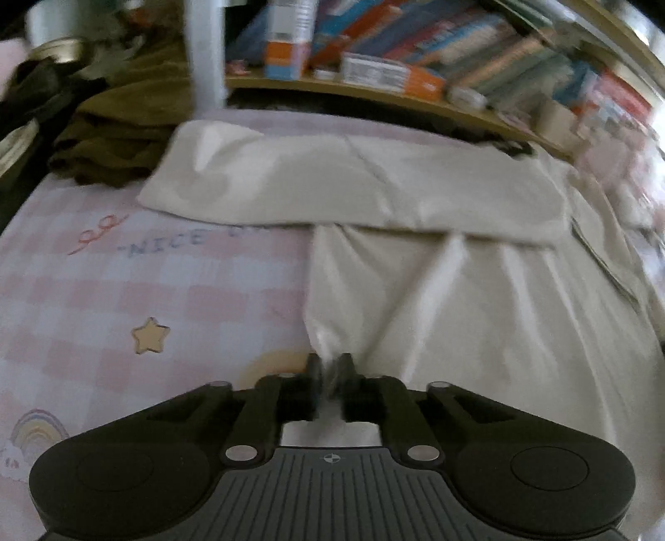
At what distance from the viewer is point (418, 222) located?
0.211m

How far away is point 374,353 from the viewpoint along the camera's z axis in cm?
16.0

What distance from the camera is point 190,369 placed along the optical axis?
0.152 m

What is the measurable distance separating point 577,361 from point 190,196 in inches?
12.43

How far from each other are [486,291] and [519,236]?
0.212 ft

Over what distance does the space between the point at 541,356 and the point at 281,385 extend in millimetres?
168

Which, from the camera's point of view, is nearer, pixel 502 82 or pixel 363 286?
pixel 363 286

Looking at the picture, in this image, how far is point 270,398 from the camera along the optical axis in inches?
3.24

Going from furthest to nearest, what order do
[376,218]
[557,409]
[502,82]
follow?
1. [502,82]
2. [376,218]
3. [557,409]

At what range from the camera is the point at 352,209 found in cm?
21.8

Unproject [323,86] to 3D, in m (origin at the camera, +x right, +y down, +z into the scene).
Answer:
(-0.013, -0.267, 0.357)

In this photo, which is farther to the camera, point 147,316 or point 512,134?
point 512,134

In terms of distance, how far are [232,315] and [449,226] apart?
0.521 feet

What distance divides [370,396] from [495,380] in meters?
0.103

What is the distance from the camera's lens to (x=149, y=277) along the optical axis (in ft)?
0.602

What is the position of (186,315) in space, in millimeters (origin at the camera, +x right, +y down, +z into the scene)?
(-88, 19, 171)

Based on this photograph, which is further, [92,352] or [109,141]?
[109,141]

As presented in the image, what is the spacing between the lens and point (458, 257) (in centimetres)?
20.5

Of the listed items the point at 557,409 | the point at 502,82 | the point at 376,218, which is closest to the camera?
the point at 557,409

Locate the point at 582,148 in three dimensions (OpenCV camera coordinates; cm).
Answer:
(44.5, -24.3, 37.9)

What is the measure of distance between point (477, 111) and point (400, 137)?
16.9cm

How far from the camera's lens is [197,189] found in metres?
0.226

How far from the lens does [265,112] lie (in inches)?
14.01
